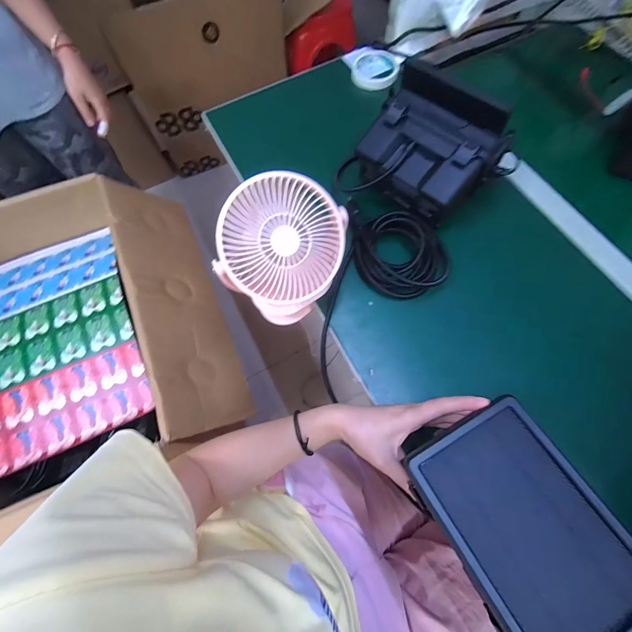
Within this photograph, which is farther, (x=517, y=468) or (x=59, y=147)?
(x=59, y=147)

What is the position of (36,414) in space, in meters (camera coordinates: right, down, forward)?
(-0.613, 0.215, 0.670)

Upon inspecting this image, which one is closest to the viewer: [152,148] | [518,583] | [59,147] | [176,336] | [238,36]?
[518,583]

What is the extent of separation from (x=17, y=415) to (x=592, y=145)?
133.9 centimetres

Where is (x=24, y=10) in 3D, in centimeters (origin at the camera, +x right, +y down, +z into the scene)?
(-56.0, -58.8, 58.9)

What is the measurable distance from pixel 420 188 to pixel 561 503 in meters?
0.37

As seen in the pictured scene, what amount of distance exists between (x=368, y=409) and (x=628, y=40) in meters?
0.91

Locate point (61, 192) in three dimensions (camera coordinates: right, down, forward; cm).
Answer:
(-65.2, -31.7, 78.5)

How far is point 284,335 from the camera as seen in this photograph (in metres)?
1.14

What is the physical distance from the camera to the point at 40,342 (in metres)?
0.71

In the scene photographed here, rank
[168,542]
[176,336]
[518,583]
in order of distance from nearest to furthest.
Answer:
[168,542]
[518,583]
[176,336]

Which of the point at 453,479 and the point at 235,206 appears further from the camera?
the point at 235,206

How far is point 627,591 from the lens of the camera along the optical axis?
21.4cm

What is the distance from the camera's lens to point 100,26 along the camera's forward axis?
91.2cm

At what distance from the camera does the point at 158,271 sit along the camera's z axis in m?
0.72

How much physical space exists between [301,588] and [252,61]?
1491 millimetres

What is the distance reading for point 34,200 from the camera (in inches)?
30.44

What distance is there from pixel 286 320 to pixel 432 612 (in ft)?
1.46

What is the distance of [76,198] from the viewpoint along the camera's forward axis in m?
0.81

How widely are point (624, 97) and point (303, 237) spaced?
26.09 inches

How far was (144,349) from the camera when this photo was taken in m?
0.60

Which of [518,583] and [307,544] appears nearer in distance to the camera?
[518,583]

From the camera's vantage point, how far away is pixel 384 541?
1.582ft
